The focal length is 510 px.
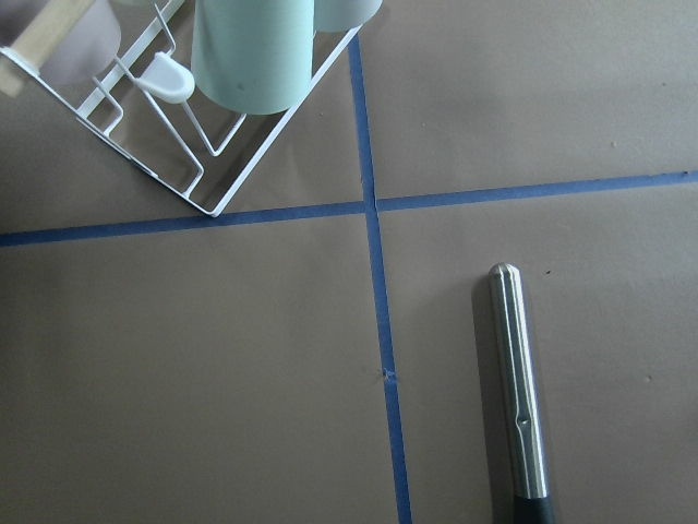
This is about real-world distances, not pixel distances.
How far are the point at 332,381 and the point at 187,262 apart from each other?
5.71 inches

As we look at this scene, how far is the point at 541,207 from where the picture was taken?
412mm

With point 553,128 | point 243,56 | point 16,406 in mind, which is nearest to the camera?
point 243,56

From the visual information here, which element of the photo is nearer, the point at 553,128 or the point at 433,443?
the point at 433,443

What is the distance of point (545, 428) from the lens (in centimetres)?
39.5

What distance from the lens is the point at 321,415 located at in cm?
38.8

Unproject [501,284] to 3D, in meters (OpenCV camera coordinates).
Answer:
(0.116, 0.015, 0.387)

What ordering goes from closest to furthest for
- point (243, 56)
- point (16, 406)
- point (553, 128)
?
point (243, 56), point (16, 406), point (553, 128)

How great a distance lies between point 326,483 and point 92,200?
282 mm

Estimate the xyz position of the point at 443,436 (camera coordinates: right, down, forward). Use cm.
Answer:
(7.2, 13.2, 39.1)

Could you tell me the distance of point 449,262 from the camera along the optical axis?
0.404m

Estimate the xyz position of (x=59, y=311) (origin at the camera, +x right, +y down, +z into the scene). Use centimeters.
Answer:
(-22.0, 3.5, 38.4)

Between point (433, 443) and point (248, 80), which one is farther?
point (433, 443)

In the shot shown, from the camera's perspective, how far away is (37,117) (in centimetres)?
39.7

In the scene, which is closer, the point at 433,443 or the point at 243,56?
the point at 243,56

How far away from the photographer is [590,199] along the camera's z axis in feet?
1.359

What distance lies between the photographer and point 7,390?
37.7 centimetres

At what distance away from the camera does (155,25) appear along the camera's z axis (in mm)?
395

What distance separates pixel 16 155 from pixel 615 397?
50.6cm

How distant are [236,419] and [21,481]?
16.3cm

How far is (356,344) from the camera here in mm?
394

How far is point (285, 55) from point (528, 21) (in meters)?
0.248

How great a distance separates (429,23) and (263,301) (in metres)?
0.266
